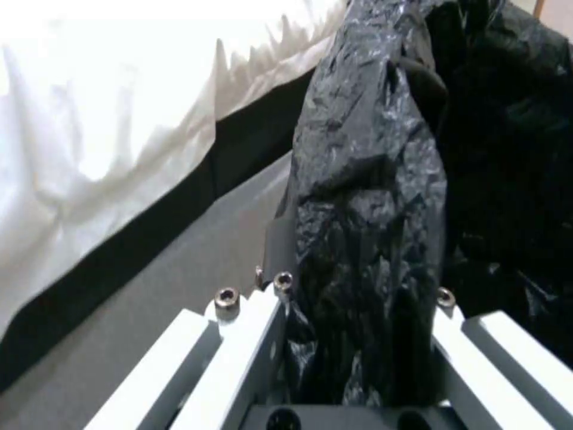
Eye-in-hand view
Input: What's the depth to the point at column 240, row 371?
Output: about 73 millimetres
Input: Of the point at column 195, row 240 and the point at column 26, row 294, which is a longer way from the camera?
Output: the point at column 195, row 240
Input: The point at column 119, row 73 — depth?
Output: about 294 millimetres
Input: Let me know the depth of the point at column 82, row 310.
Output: about 385 millimetres
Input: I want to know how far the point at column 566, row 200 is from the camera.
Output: about 167 millimetres
